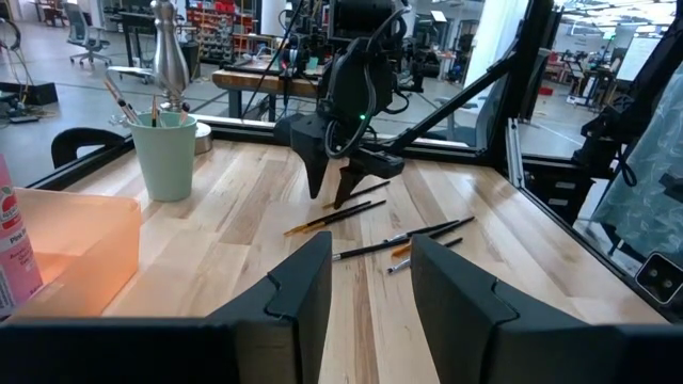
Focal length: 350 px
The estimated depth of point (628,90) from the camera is 28.8 inches.
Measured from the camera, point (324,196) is 21.5 inches away.
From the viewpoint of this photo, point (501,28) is 144.6 inches away.
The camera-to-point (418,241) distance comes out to 4.0 inches.
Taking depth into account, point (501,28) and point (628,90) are 138.0 inches apart.
